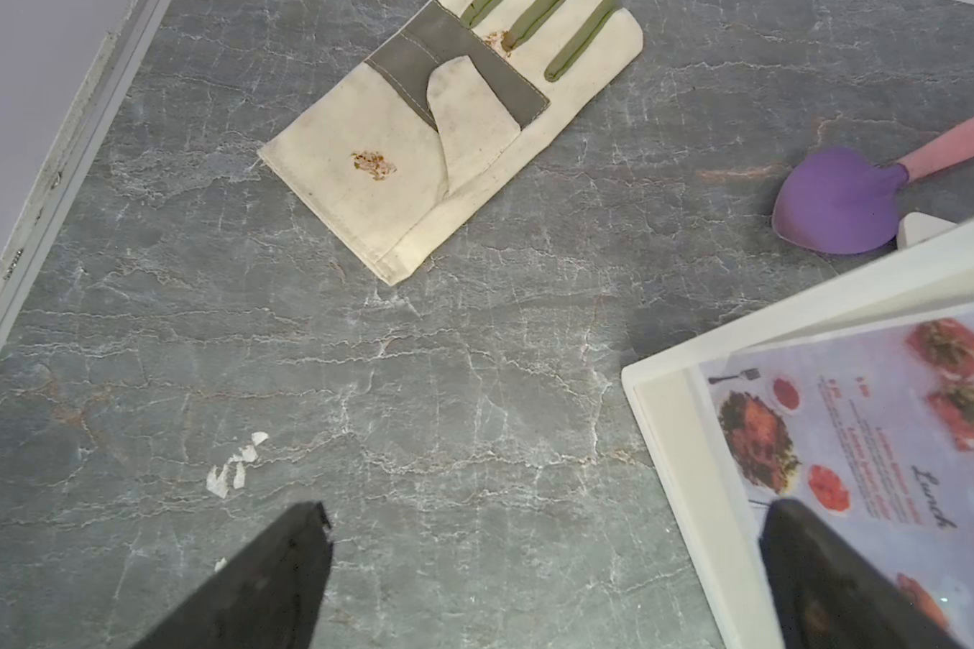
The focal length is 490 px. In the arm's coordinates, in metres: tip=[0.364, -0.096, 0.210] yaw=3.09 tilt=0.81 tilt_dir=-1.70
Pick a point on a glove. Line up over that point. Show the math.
Glove: at (459, 99)
Going straight down, the gripper lands at: (508, 468)
Gap right in the picture ≈ -0.037 m
Gap up in the picture ≈ 0.223 m
Picture right, in the arm's axes = (cos(yaw), sin(yaw)) = (cos(3.09), sin(3.09)) = (-0.999, 0.052)
Picture up, in the arm's axes = (-sin(yaw), cos(yaw)) = (-0.052, -0.999)
Move = gap right × picture right + gap up × picture up = -0.037 × (-0.999, 0.052) + 0.223 × (-0.052, -0.999) = (0.025, -0.225) m
Goal = tip + move = (0.364, -0.096) + (0.025, -0.225) = (0.389, -0.321) m
Distance to move = √(0.025² + (-0.225)²) = 0.226 m
Already lined up (within 0.02 m)? 0.226 ≥ 0.02, so no
